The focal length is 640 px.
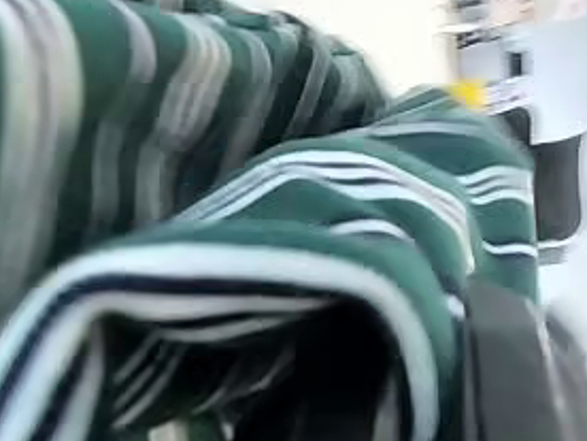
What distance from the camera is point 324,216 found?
84 millimetres

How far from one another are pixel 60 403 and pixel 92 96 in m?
0.04

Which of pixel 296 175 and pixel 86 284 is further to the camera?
pixel 296 175

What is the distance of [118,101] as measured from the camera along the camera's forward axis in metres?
0.09

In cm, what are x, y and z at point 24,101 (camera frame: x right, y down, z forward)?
(-2.8, -1.3, 7.5)

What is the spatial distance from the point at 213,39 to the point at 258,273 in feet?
0.19

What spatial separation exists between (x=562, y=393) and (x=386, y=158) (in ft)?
0.17

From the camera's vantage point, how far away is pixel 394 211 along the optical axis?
90mm

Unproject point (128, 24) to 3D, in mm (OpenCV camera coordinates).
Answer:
(-21, -26, 92)

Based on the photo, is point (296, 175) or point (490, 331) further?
point (296, 175)

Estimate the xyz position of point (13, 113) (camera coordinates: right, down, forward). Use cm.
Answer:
(-2.9, -1.1, 7.5)

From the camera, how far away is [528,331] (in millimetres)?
67

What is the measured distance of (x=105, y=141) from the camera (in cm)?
8.8

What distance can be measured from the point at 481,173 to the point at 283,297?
0.233ft

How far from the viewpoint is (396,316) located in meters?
0.07

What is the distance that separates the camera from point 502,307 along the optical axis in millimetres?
72

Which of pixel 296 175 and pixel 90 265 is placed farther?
pixel 296 175

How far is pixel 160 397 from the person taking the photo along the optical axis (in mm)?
77

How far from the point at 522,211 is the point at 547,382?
67 millimetres

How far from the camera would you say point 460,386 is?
70 mm

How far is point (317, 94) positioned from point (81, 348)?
87mm
